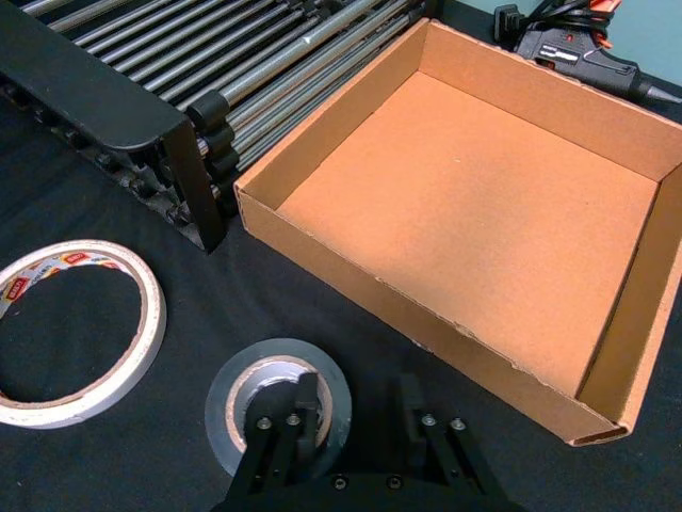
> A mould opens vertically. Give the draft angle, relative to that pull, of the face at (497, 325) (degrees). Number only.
89
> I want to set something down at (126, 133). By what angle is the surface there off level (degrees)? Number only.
2
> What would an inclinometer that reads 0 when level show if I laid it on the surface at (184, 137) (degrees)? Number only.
86
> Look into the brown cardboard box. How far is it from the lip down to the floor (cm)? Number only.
3.8
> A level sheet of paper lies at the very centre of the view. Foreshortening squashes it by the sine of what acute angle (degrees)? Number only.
58
